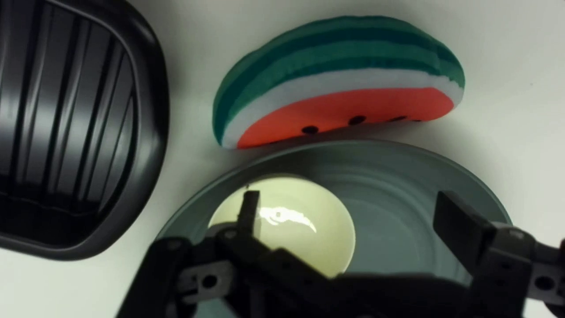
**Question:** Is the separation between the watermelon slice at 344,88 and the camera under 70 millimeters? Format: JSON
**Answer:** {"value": false}

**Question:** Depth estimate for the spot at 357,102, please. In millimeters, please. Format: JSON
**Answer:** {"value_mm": 145}

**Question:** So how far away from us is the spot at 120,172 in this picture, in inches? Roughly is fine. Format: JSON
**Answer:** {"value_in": 8}

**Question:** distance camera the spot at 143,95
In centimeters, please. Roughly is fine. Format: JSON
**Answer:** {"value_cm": 16}

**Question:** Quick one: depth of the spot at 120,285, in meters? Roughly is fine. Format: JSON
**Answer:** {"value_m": 0.24}

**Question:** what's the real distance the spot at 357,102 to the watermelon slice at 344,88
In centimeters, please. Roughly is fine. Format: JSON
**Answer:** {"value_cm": 1}

